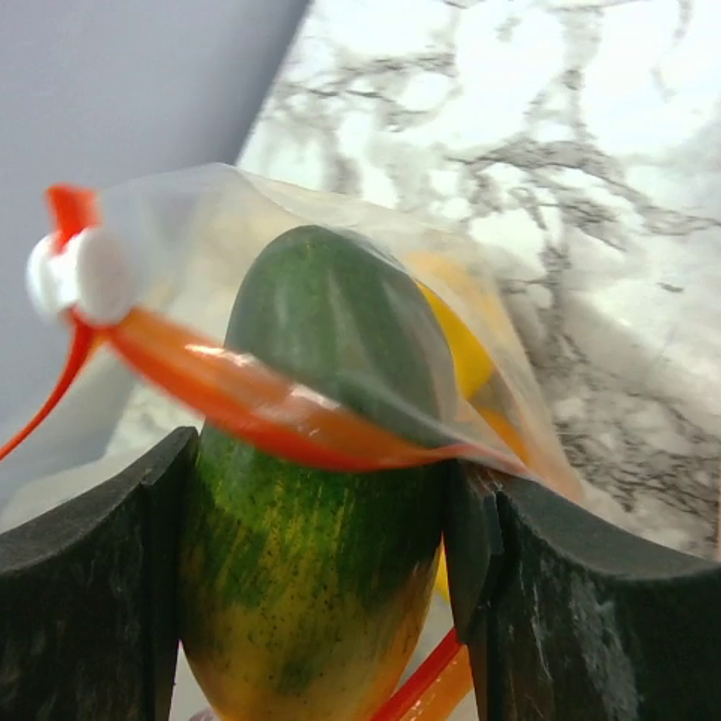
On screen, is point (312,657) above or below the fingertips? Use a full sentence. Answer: Point (312,657) appears below the fingertips in the camera image.
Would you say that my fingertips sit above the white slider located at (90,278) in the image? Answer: No.
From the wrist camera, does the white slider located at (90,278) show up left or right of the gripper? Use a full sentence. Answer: The white slider located at (90,278) lies to the gripper's left.
